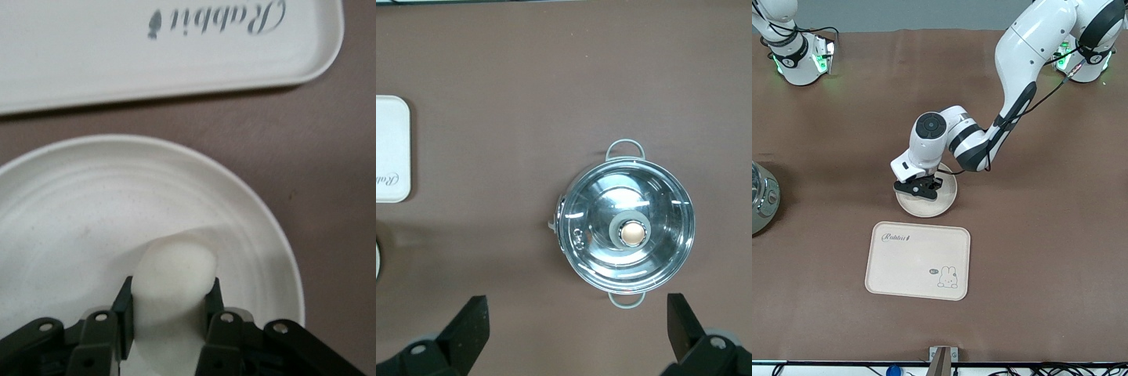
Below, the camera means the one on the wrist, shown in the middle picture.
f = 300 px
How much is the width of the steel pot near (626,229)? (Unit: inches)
Somewhere near 9.9 inches.
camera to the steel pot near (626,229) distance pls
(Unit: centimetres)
It's 48.6 centimetres away.
